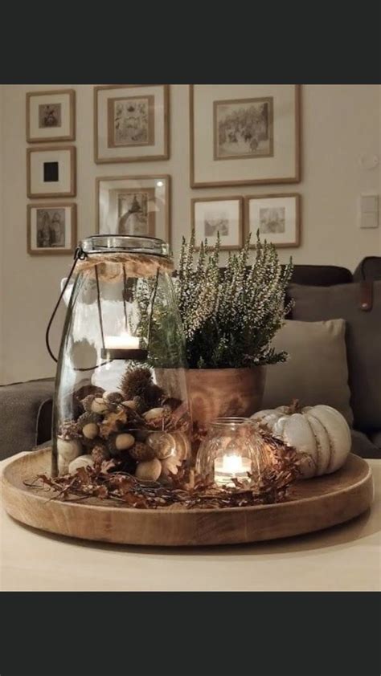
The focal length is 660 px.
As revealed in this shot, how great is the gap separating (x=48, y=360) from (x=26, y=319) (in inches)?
9.2

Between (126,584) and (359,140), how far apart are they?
101 inches

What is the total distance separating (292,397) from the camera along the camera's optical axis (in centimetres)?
168

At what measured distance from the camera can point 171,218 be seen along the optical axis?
2.94 m

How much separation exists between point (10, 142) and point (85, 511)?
286 centimetres

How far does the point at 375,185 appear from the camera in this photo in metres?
2.75

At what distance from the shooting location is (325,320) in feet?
6.21

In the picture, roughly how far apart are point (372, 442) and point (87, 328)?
1167 millimetres

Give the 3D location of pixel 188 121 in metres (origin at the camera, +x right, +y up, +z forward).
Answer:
(-0.01, 0.97, 2.93)

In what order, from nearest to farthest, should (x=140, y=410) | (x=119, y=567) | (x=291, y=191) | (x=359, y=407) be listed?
(x=119, y=567), (x=140, y=410), (x=359, y=407), (x=291, y=191)

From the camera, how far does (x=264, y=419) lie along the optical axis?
2.88 ft

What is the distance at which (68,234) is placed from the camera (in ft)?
10.0

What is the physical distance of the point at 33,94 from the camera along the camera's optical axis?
123 inches

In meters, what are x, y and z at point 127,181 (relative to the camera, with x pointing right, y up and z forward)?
(-0.29, 0.71, 2.99)

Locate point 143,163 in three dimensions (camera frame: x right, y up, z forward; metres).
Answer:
(-0.21, 0.79, 2.97)

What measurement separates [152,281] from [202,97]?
2344 millimetres

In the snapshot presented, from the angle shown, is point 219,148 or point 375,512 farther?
point 219,148

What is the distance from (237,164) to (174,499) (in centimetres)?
240

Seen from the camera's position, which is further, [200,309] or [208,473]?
[200,309]

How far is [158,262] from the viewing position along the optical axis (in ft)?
2.57

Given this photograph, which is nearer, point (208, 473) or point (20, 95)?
point (208, 473)

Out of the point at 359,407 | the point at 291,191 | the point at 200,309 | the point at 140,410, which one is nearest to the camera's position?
the point at 140,410

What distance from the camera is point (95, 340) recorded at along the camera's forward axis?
0.75m
